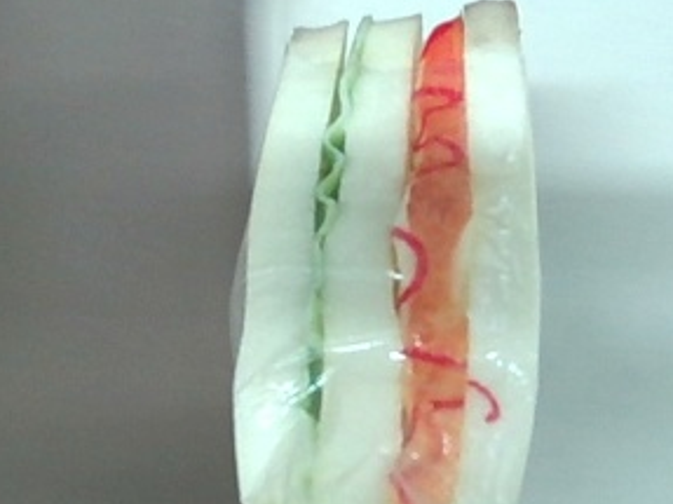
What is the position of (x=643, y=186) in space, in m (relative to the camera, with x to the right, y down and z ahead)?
(0.100, -0.022, 0.288)

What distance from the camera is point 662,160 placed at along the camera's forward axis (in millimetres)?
285

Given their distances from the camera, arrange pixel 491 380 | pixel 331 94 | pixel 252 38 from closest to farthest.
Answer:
pixel 491 380 → pixel 331 94 → pixel 252 38

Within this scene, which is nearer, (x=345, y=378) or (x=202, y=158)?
(x=345, y=378)

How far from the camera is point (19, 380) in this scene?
0.33 meters

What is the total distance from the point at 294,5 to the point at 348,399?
0.18 meters

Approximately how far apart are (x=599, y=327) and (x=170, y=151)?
0.15m

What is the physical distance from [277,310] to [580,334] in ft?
0.60

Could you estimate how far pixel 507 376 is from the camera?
0.13m

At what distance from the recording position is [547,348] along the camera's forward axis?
11.99 inches

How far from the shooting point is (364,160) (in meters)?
0.16

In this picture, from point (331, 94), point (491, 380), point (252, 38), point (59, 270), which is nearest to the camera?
point (491, 380)

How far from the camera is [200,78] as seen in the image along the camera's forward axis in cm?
29.8

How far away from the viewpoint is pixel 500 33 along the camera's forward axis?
0.563ft

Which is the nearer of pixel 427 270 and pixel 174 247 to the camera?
pixel 427 270

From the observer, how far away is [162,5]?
29.5cm

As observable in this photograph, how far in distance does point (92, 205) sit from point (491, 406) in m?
0.21

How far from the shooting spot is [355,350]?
136 mm

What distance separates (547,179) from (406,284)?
0.542ft

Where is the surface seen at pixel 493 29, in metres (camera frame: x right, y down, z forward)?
(0.030, -0.042, 0.172)

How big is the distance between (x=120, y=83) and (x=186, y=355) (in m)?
0.09

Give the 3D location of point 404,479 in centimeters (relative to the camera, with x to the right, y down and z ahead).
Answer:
(0.9, 3.1, 12.4)

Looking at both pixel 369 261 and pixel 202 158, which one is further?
pixel 202 158
